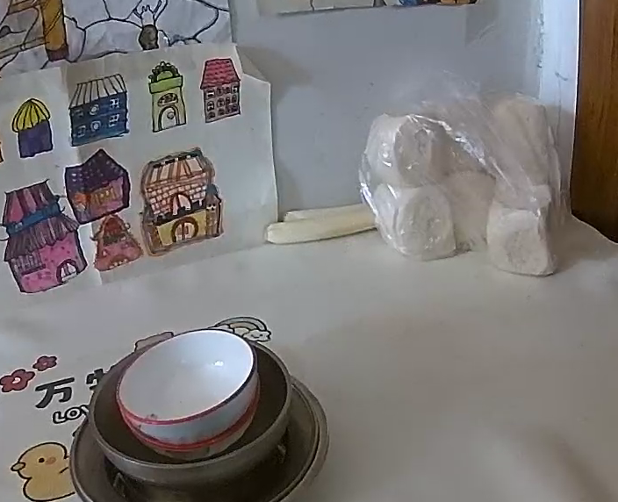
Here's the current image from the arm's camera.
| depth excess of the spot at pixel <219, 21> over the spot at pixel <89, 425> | 22.2 centimeters |
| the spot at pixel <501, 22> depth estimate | 70.4 centimeters |
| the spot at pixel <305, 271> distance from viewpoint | 64.8 centimeters |
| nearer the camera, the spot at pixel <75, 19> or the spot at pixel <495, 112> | The spot at pixel <75, 19> |
